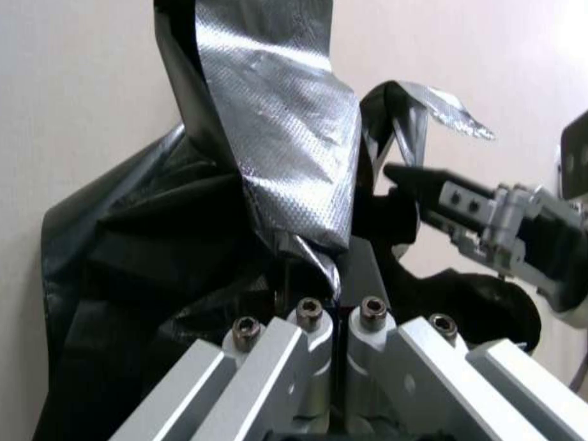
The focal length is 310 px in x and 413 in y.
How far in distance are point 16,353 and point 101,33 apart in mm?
175

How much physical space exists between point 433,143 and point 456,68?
14.7cm

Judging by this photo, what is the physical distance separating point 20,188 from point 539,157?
128.4 centimetres

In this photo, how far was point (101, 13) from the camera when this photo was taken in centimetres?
23.0

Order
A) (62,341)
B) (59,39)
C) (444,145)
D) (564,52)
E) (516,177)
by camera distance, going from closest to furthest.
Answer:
(62,341), (59,39), (444,145), (516,177), (564,52)

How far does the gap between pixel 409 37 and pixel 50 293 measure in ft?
1.711

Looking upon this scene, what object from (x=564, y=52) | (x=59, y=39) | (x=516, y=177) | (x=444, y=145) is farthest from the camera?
(x=564, y=52)

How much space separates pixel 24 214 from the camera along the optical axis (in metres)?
0.202

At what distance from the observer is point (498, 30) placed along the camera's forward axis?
2.465 feet

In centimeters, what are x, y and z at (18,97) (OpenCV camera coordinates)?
(-17.8, -6.0, 20.1)

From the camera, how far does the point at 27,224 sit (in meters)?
0.203

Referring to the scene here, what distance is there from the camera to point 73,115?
0.721ft

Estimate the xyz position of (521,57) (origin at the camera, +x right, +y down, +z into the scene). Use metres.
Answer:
(0.633, -0.341, 0.866)

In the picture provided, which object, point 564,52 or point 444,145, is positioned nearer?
point 444,145

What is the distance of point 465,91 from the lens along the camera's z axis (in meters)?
0.644

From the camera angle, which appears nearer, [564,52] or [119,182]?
[119,182]

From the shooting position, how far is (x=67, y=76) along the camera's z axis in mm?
217

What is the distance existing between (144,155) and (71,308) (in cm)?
8.7

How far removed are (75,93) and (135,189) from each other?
0.244ft

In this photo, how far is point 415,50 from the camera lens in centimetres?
51.1

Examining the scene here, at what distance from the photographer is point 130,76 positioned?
0.795ft

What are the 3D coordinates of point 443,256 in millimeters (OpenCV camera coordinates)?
(282, 51, 590)

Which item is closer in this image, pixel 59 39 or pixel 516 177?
pixel 59 39
